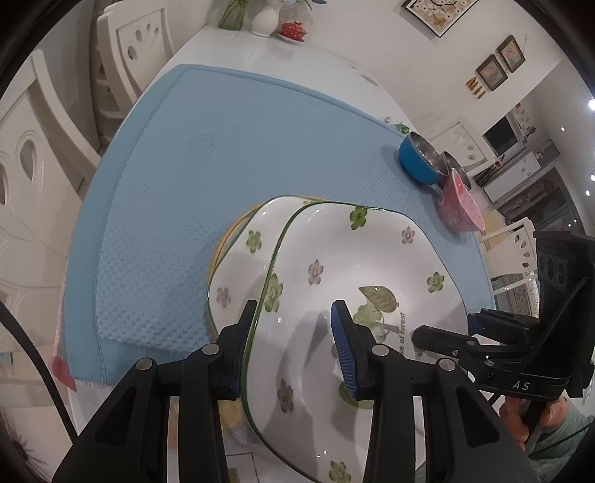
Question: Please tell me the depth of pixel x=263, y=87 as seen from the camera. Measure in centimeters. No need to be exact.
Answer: 31 cm

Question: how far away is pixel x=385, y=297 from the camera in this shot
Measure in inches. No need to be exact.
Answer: 6 in

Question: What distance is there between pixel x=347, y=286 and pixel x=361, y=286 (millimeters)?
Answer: 12 mm

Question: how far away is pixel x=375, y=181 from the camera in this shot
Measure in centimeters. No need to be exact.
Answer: 32 cm

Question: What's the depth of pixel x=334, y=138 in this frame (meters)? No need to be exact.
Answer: 0.32 m

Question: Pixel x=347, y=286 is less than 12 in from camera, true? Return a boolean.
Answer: true

